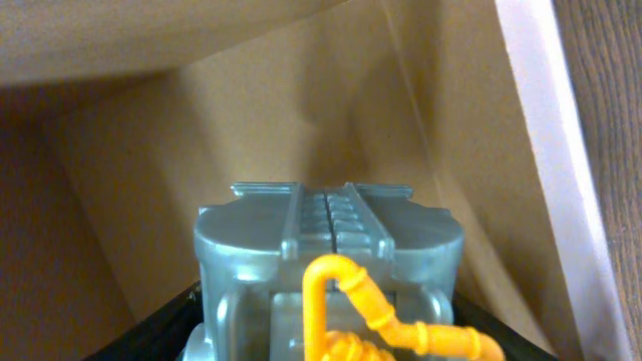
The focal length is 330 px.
hmm, the grey toy machine at 251,325... left of my hand or right? Reply in plain English.

My answer: left.

